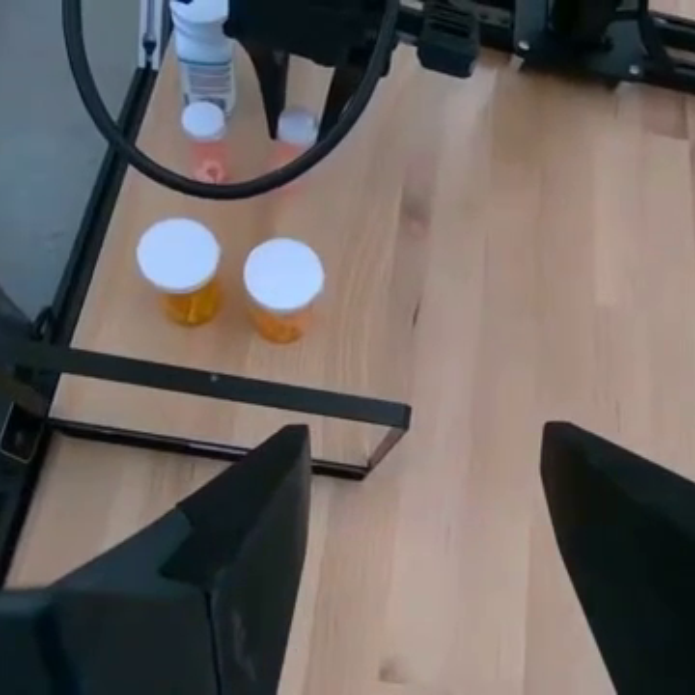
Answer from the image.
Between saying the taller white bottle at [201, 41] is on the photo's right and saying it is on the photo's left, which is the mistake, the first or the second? The first
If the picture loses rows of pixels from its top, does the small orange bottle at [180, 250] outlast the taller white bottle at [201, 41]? Yes
